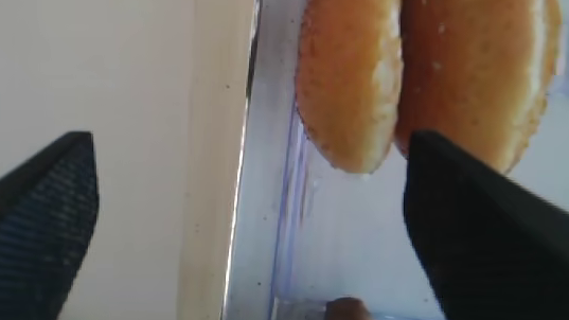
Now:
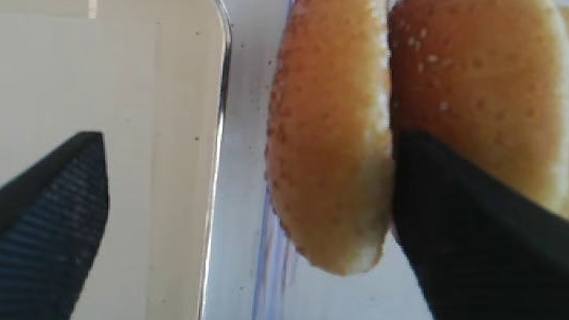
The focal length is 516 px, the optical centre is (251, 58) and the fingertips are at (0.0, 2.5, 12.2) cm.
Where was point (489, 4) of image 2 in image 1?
out of view
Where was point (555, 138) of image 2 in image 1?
[529, 44]
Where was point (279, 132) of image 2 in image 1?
[309, 49]
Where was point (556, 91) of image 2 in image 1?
[530, 9]
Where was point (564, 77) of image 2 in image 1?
out of view
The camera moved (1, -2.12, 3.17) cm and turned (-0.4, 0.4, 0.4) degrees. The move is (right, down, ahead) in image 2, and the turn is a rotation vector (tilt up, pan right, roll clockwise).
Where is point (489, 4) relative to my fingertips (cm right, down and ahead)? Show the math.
Match in image 1: out of view, so can't triangulate
Estimated depth ≈ 12.0 cm
Right of the camera = (x - centre x) · depth / focal length = (489 - 251) · 12.0 / 516 = 5.5 cm
Down from the camera = (y - centre y) · depth / focal length = (4 - 58) · 12.0 / 516 = -1.3 cm
From the fingertips = (right, down, depth) - fingertips = (5.5, -1.3, 12.0) - (0.0, 2.5, 12.2) = (5.5, -3.8, -0.2) cm
If I closed now, would that point be between the fingertips? no
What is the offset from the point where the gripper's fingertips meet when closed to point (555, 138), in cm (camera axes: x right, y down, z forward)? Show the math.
Match in image 1: (529, 44)
Lens distortion: small
Without the rotation = (529, 44) rotated by (0.4, -0.4, -0.4) degrees = (524, 39)
Disparity in y = 39 - 138 = -99 px
Pixels from centre = 39 - 58 = -19 px
Depth = (focal length · move down - pixels from centre · move ahead) / disparity = (516 · (-2.12) - (-19) · 3.17) / (-99) = (-1093.92 - (-60.23)) / (-99) = -1033.69 / (-99) = 10.4 cm
Right of the camera = (x - centre x) · depth / focal length = (555 - 251) · 10.4 / 516 = 6.1 cm
Down from the camera = (y - centre y) · depth / focal length = (138 - 58) · 10.4 / 516 = 1.6 cm
From the fingertips = (right, down, depth) - fingertips = (6.1, 1.6, 10.4) - (0.0, 2.5, 12.2) = (6.1, -0.9, -1.8) cm
If I closed now, would that point be between the fingertips? no
